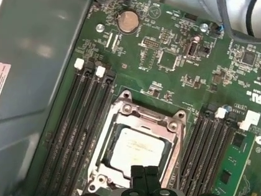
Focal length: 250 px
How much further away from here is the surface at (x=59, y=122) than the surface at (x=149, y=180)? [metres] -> 0.102 m
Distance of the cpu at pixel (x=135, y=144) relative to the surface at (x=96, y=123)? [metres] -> 0.041 m
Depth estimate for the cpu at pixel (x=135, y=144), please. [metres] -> 0.231 m
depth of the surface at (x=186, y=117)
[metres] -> 0.240 m
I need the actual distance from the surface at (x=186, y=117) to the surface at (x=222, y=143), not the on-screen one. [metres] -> 0.041 m
